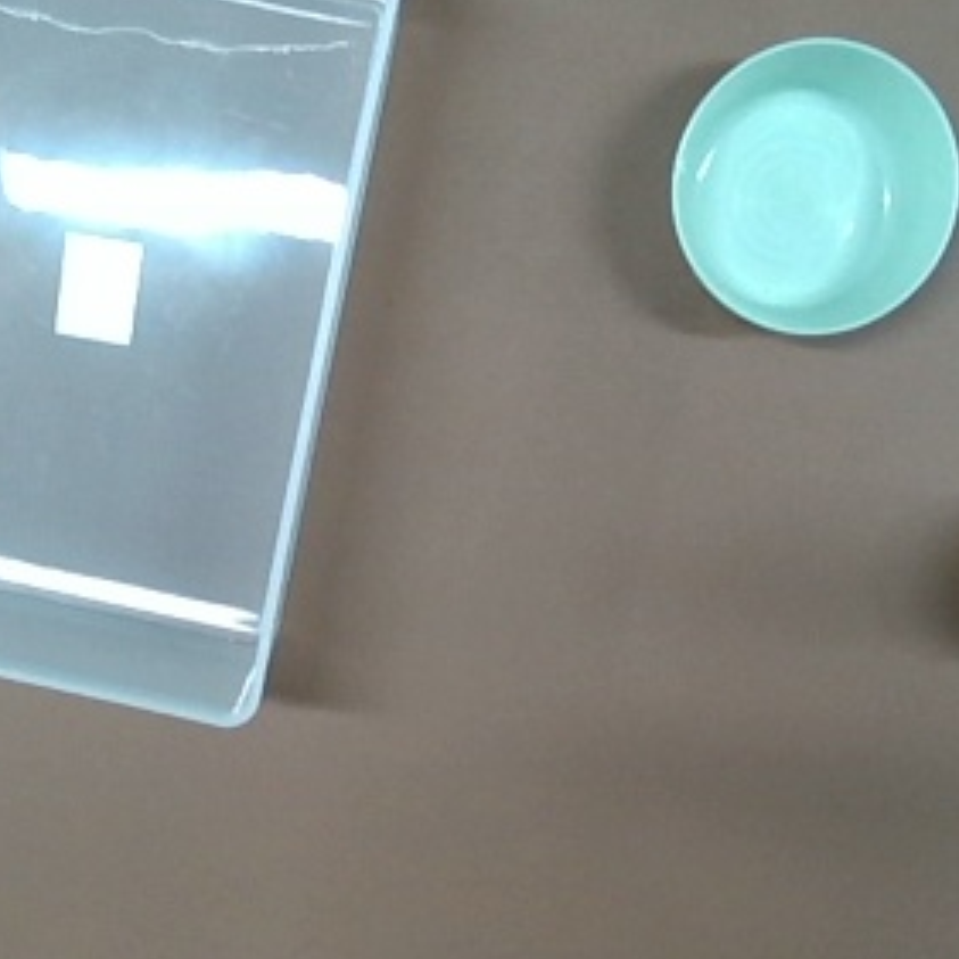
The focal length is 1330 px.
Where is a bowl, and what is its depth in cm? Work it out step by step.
Pixel: (813, 165)
Edge pixels: (817, 39), (817, 332)
Apparent size = 332 - 39 = 293 px
Real size ≈ 12.2 cm
Distance = focal length · real size / apparent size = 1330 · 12.2 / 293 = 55.4 cm
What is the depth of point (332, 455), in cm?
61.6
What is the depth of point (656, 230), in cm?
59.6
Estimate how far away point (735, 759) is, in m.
0.639
